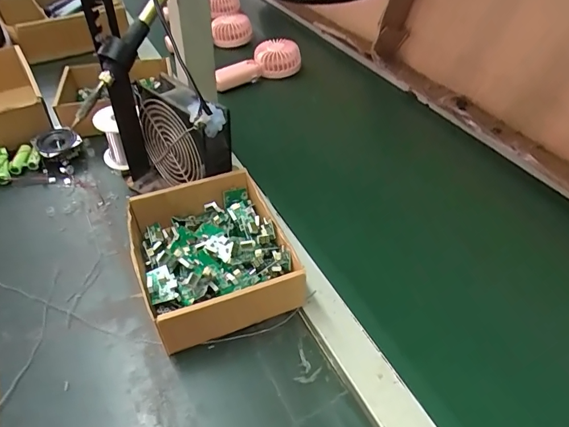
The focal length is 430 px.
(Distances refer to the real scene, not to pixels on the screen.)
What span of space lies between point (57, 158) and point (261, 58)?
390 mm

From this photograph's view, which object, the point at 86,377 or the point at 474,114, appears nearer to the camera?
the point at 86,377

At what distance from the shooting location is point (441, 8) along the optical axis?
74.3 centimetres

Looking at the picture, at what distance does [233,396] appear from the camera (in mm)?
356

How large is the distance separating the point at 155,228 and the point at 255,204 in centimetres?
11.4

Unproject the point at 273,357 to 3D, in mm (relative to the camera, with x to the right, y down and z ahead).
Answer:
(-9, 128, 380)

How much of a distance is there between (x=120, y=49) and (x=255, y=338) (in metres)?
0.32

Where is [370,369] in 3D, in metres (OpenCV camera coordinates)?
(0.074, 0.135, 0.370)

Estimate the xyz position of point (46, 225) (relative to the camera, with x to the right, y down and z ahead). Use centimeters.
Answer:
(-28.2, 1.5, 50.5)

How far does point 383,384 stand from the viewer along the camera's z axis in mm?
362

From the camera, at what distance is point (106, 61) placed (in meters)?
0.42

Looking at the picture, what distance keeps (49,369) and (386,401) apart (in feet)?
0.94

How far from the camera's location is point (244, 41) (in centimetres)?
90.9

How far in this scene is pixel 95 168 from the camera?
0.58 meters

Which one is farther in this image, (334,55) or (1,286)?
(334,55)

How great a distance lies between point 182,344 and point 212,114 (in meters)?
0.22

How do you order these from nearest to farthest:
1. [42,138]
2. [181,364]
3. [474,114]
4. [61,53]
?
[181,364] < [42,138] < [474,114] < [61,53]

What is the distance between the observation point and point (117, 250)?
467 millimetres

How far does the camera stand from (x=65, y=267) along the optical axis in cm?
45.9

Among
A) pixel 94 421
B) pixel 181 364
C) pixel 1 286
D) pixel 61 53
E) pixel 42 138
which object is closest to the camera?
pixel 94 421

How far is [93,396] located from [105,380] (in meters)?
0.01

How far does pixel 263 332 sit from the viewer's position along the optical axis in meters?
0.40

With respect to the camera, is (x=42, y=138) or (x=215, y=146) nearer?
(x=215, y=146)
